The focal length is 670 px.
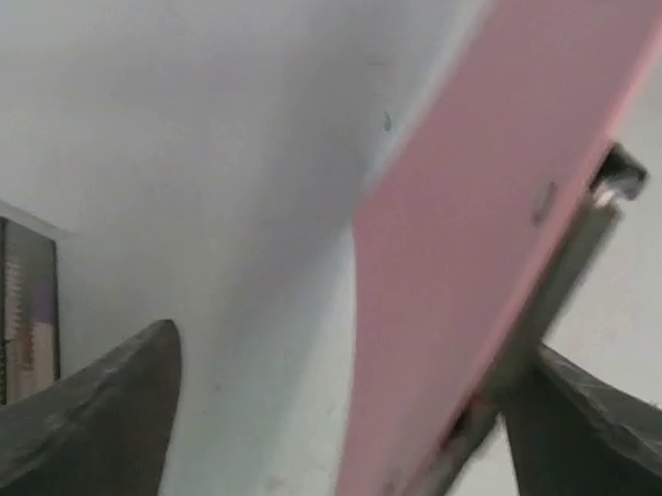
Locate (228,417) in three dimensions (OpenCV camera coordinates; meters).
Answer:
(-0.064, 0.106, 0.413)

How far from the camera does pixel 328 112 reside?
17.98 inches

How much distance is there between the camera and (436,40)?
17.60 inches

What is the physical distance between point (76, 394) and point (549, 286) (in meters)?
0.08

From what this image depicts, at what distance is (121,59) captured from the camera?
1.737 feet

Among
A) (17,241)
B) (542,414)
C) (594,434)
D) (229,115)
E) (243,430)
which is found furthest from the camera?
(229,115)

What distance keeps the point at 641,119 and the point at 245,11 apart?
292mm

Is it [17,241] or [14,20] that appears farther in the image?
[14,20]

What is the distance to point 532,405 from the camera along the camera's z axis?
0.400ft

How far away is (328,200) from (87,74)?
24.0 centimetres

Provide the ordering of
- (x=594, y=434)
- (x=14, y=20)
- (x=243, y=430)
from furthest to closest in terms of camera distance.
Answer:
(x=14, y=20)
(x=243, y=430)
(x=594, y=434)

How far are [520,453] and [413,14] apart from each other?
0.38 metres

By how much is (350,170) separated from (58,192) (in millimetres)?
230

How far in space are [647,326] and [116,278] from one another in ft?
1.12

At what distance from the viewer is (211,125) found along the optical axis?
0.48 m

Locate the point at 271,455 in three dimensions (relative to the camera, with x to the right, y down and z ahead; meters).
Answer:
(-0.036, 0.125, 0.398)

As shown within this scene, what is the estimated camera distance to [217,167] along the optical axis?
471 millimetres

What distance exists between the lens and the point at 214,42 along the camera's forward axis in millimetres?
505

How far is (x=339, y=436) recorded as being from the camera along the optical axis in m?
0.39

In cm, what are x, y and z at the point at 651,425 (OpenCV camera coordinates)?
(4.4, 2.4, 8.8)

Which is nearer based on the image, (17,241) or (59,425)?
(59,425)

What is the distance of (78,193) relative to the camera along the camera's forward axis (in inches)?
19.78

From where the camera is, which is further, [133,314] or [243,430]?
[133,314]
